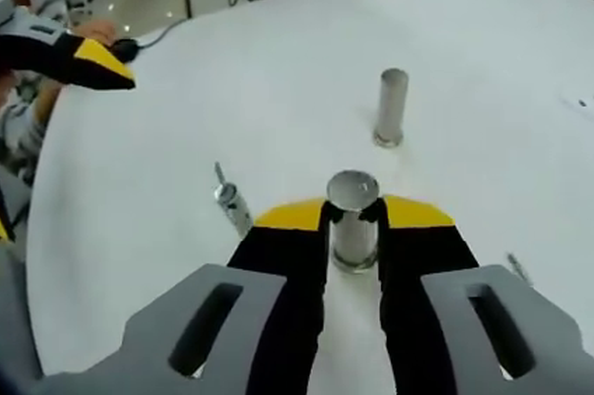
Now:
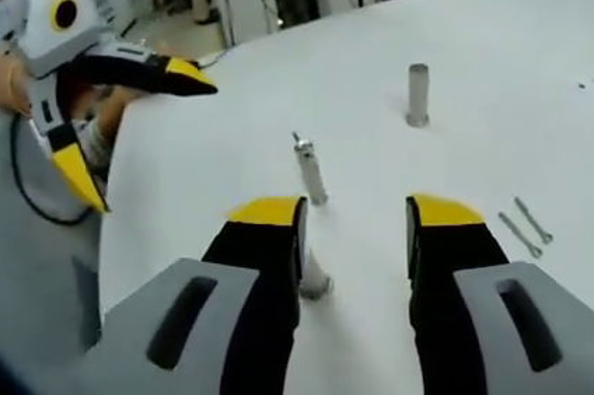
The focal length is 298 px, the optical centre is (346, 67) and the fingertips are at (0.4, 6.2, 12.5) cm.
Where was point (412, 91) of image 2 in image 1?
[384, 104]
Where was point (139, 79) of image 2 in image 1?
[49, 65]
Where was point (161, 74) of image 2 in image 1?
[70, 61]
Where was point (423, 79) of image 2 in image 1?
[400, 89]
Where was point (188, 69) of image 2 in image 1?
[101, 55]
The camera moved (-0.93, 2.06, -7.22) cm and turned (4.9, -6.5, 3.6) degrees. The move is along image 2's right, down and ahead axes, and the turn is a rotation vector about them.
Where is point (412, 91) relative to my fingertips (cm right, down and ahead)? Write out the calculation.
In image 1: (384, 104)
Lens distortion: small
Corrected for the turn = (384, 104) rotated by (-4.9, 6.5, -3.6) degrees = (423, 128)
Parallax in y = 128 - 91 = 37 px
Pixels from centre = 128 - 67 = 61 px
Depth = (focal length * move down - pixels from centre * move ahead) / parallax = (298 * 2.06 - 61 * (-7.22)) / 37 = (613.88 - (-440.42)) / 37 = 1054.3 / 37 = 28.5 cm
Right of the camera = (x - centre x) * depth / focal length = (412 - 346) * 28.5 / 298 = 6.3 cm
Down from the camera = (y - centre y) * depth / focal length = (91 - 67) * 28.5 / 298 = 2.3 cm
From the fingertips = (right, down, depth) - fingertips = (6.3, 2.3, 28.5) - (0.4, 6.2, 12.5) = (5.9, -3.9, 16.0) cm
Between the fingers? no
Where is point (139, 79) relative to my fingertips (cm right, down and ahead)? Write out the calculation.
In image 1: (49, 65)
Lens distortion: too large to triangulate
Depth ≈ 20.3 cm
Right of the camera ≈ -17.1 cm
Down from the camera ≈ 0.9 cm
From the fingertips = (right, down, depth) - fingertips = (-17.1, 0.9, 20.3) - (0.4, 6.2, 12.5) = (-17.5, -5.3, 7.8) cm
Between the fingers? no
